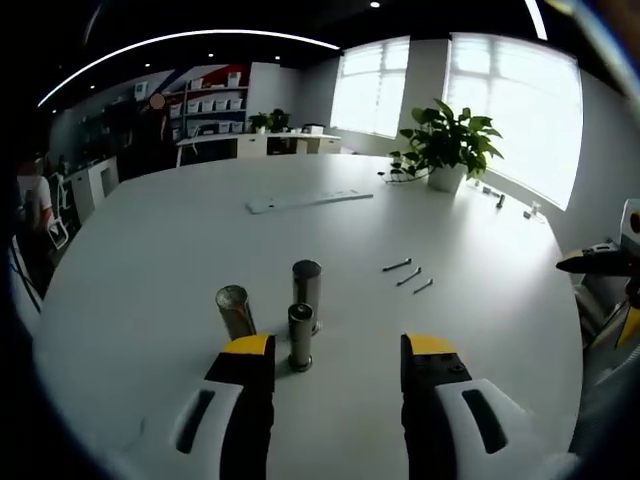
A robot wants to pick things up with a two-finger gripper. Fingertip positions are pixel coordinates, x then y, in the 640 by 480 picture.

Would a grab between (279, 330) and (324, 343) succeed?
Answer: Yes

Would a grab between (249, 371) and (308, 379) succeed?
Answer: No

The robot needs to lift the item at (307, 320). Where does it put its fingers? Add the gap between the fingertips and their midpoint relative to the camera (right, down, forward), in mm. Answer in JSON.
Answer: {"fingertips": [[272, 339], [328, 342]], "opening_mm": 37, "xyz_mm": [-21, 63, 126]}

